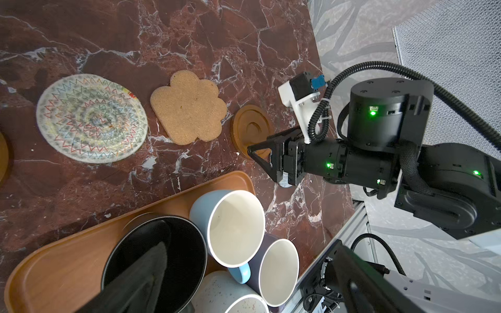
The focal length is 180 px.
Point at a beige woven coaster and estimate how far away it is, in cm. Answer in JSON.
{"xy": [92, 119], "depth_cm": 21.9}
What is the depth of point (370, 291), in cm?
6.8
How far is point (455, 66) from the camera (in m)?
0.415
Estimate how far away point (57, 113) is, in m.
0.201
